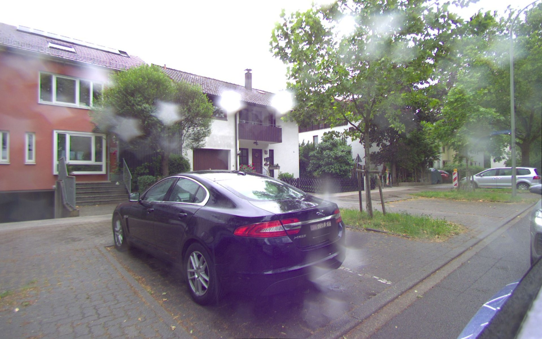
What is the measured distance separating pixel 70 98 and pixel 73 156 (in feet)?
17.8

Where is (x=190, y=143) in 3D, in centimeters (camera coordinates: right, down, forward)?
(-365, -104, 1333)

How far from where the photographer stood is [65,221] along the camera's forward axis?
7.85m

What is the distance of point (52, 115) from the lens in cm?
1354

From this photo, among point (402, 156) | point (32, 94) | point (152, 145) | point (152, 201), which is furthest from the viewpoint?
point (402, 156)

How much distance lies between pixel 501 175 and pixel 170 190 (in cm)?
2398

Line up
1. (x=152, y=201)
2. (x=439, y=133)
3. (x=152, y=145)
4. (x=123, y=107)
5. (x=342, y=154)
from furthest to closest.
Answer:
(x=342, y=154)
(x=439, y=133)
(x=152, y=145)
(x=123, y=107)
(x=152, y=201)

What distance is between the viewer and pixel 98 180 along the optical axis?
14.7 m

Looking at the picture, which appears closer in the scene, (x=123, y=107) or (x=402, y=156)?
(x=123, y=107)

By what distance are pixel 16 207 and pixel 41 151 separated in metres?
2.67

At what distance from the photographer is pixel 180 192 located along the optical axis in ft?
12.8

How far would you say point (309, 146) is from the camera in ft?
100

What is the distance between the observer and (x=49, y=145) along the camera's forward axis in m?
13.4

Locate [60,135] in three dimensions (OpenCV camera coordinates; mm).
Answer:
(-10050, -1450, 13644)

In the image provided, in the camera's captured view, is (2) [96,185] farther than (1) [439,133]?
No

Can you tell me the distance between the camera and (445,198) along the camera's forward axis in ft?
46.9

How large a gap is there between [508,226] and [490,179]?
16.4 m

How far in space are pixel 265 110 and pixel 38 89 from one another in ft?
44.7

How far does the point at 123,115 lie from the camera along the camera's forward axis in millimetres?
10277

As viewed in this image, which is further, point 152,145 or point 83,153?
point 83,153

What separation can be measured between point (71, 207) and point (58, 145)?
20.3 ft

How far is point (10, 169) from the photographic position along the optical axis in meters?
12.5

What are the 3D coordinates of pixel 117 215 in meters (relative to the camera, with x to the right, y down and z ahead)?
(-2.88, 0.90, 5.38)
